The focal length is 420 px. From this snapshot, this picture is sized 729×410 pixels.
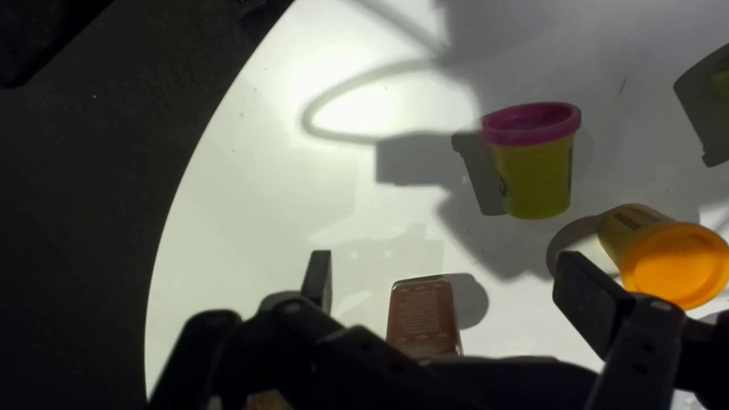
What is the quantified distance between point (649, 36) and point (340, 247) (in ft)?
0.733

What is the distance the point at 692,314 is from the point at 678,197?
0.085 m

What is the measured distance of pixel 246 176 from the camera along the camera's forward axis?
28.8cm

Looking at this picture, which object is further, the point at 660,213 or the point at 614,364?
the point at 660,213

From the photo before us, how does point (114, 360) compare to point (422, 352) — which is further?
point (114, 360)

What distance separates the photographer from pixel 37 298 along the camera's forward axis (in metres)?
1.078

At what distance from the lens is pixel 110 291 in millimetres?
1051

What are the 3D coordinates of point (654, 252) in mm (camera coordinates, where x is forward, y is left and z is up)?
(217, -149, -23)

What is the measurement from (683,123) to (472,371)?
0.772ft

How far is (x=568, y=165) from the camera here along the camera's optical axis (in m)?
0.225

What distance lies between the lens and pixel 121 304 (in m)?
1.062

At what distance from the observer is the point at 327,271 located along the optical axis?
0.453 feet

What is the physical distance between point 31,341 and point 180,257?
3.791 ft

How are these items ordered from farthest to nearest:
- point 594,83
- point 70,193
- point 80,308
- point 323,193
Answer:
point 80,308
point 70,193
point 323,193
point 594,83

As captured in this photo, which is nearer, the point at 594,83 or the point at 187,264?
the point at 594,83

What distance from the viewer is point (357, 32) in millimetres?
248

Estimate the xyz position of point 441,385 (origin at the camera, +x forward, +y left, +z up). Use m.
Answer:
(0.077, -0.014, -0.033)

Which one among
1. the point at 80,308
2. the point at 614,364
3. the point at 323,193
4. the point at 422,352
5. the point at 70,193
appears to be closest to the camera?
the point at 614,364

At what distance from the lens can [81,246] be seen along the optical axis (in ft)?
3.329

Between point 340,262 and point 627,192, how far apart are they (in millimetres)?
192

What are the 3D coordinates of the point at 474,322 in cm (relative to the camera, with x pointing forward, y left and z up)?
(30.4, -7.8, -8.4)

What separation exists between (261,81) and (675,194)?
0.266 metres

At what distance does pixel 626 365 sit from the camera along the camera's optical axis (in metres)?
0.085
